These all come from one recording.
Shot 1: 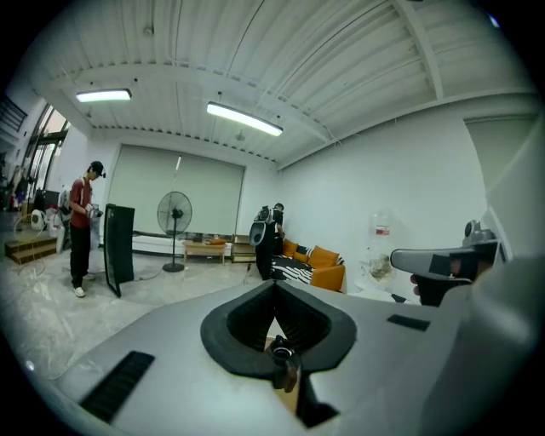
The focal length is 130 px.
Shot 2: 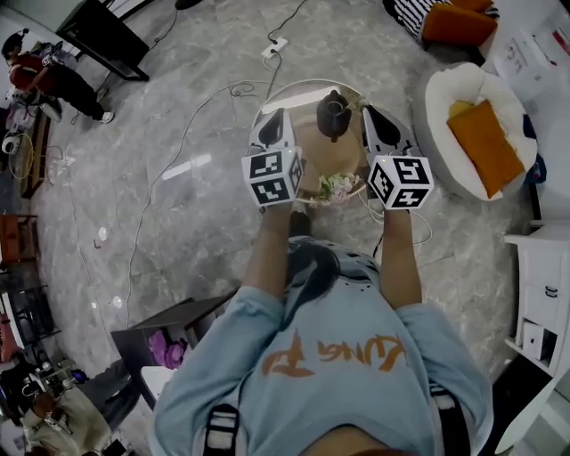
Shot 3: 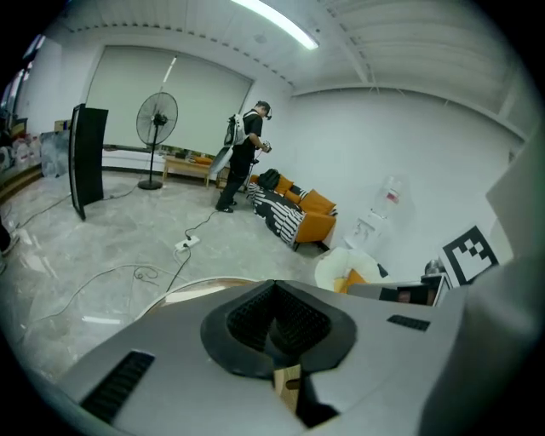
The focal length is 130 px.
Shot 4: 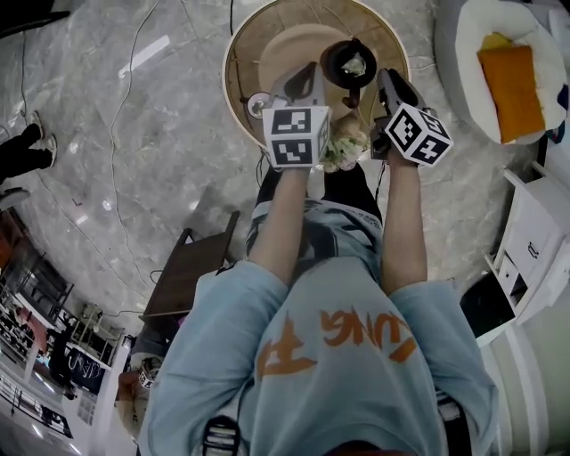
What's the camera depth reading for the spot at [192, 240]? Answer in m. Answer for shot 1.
2.51 metres
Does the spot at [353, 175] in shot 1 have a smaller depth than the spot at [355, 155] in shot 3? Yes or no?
no
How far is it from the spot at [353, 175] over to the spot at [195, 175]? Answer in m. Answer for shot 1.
3.37 metres
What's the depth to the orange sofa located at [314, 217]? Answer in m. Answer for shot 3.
1.45 metres
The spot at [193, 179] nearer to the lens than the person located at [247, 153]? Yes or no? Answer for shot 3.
no
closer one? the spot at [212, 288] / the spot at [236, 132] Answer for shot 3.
the spot at [212, 288]
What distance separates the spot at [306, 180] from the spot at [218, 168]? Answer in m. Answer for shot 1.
2.23 metres
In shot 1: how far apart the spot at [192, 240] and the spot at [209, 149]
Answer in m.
2.21 metres
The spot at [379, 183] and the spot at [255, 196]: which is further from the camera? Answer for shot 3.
the spot at [255, 196]
